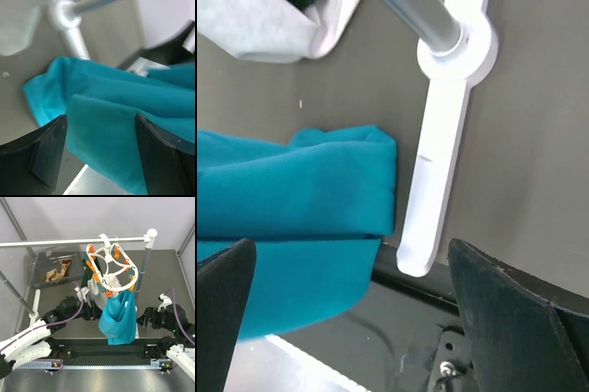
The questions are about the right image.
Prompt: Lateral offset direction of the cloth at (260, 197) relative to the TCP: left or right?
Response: I'm going with left.

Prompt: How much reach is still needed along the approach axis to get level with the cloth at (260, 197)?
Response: 5.0 centimeters from the fingertips.

